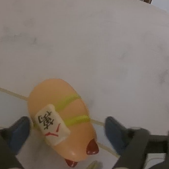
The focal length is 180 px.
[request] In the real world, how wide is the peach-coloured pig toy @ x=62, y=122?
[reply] 41 millimetres.
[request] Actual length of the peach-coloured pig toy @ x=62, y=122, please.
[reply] 72 millimetres.
